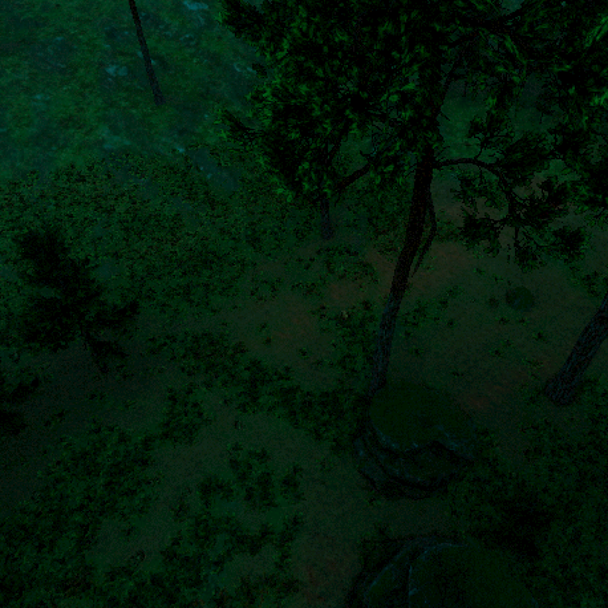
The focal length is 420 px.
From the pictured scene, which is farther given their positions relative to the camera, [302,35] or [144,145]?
[144,145]

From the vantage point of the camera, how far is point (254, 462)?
2024 centimetres

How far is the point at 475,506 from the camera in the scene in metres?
17.7

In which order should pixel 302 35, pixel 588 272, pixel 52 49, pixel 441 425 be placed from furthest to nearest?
pixel 52 49 → pixel 588 272 → pixel 441 425 → pixel 302 35

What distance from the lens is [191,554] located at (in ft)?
56.6

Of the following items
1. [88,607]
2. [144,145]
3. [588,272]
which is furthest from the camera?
[144,145]

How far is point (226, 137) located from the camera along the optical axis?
8785 millimetres

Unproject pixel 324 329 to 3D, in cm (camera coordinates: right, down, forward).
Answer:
(134, 159, 2569)

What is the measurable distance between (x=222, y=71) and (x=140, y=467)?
3794 centimetres

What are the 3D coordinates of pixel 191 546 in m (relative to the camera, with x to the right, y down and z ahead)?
(-4.43, 9.77, 17.52)

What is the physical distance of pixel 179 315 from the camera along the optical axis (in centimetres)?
2779

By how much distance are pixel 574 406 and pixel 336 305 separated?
14236 millimetres

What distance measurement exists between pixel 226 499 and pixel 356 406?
7.56 m

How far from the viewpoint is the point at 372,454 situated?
19055 mm

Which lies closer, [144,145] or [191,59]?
[144,145]

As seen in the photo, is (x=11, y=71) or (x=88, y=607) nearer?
(x=88, y=607)

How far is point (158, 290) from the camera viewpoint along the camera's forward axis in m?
29.0

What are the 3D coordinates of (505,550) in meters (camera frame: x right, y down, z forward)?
(8.10, 9.89, 16.31)

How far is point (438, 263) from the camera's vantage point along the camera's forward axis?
29.0 m

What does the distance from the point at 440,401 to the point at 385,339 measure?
5.08m

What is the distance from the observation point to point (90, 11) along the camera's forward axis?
153ft

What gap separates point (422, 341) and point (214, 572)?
1554cm

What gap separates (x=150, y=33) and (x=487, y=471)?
165ft
